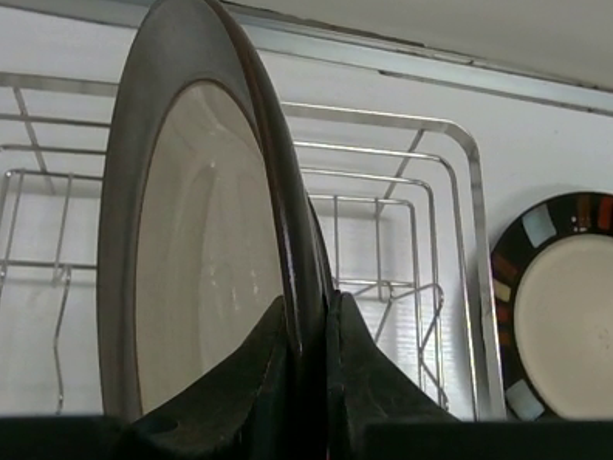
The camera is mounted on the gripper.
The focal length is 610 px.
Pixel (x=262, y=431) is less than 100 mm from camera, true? yes
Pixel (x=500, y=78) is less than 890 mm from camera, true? yes
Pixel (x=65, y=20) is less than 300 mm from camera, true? no
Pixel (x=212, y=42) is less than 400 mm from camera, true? yes
